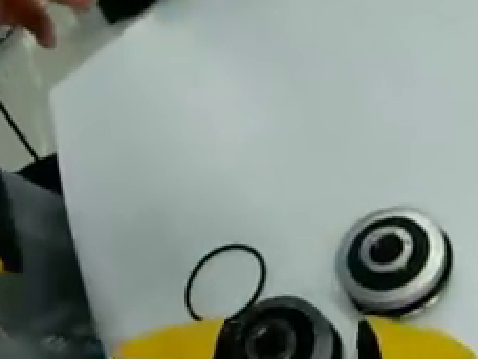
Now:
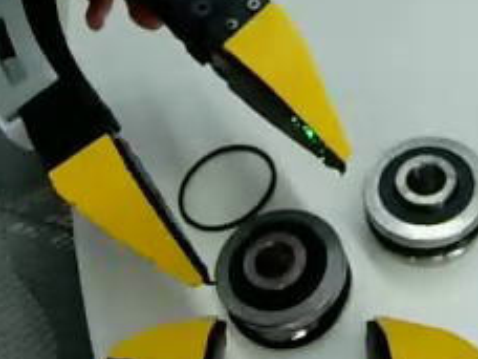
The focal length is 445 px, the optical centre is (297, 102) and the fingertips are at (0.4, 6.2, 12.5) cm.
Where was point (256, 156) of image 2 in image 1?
[247, 252]
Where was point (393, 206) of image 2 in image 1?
[362, 278]
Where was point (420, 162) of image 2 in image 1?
[379, 235]
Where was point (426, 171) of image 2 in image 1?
[386, 241]
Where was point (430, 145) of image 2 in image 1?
[387, 217]
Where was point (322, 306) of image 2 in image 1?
out of view
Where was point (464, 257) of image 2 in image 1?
[436, 306]
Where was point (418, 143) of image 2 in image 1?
[376, 217]
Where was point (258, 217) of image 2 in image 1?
[254, 307]
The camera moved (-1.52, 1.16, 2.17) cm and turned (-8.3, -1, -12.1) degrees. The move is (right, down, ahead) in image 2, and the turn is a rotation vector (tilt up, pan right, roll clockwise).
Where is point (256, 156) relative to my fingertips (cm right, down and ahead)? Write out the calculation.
In image 1: (247, 252)
Lens distortion: too large to triangulate
Depth ≈ 18.9 cm
Right of the camera = (x − centre x) × depth / focal length = (256 − 297) × 18.9 / 445 = -1.7 cm
Down from the camera = (y − centre y) × depth / focal length = (156 − 102) × 18.9 / 445 = 2.3 cm
From the fingertips = (right, down, depth) − fingertips = (-1.7, 2.3, 18.9) − (0.4, 6.2, 12.5) = (-2.1, -3.9, 6.4) cm
Between the fingers? no
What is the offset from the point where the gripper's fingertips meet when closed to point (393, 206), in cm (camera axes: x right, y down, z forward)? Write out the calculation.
In image 1: (362, 278)
Lens distortion: significant, but it mostly cancels in the depth
Corrected for the turn = (362, 278) rotated by (8.3, 1, 12.1) degrees = (337, 218)
Parallax in x = 337 − 393 = -56 px
Pixels from centre = 337 − 297 = 40 px
Depth = (focal length × move right − pixels from centre × move ahead) / parallax = (445 × (-1.52) − 40 × 2.17) / (-56) = (-676.4 − 86.8) / (-56) = -763.2 / (-56) = 13.6 cm
Right of the camera = (x − centre x) × depth / focal length = (393 − 297) × 13.6 / 445 = 2.9 cm
Down from the camera = (y − centre y) × depth / focal length = (206 − 102) × 13.6 / 445 = 3.2 cm
From the fingertips = (right, down, depth) − fingertips = (2.9, 3.2, 13.6) − (0.4, 6.2, 12.5) = (2.5, -3.0, 1.1) cm
Between the fingers? no
